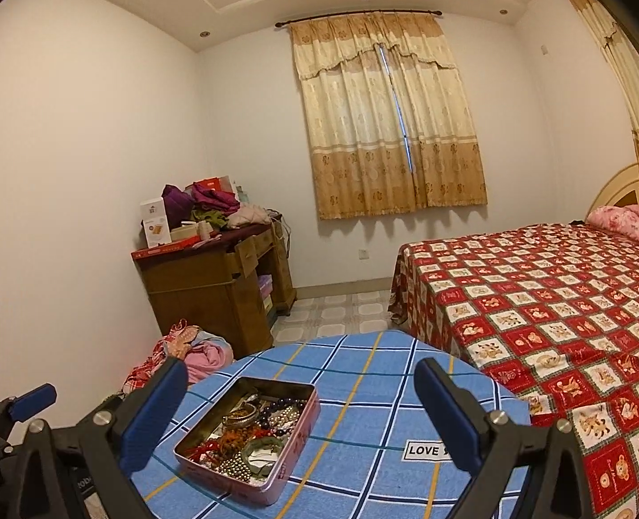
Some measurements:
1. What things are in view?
A bed with a red patterned cover, a cluttered desk, curtains, a pile of clothes, and an open box of jewelry on a blue checked cloth.
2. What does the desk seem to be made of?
Brown wood
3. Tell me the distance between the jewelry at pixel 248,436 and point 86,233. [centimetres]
122.8 cm
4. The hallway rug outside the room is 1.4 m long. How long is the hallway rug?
1.4 m
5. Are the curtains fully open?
No, mostly closed
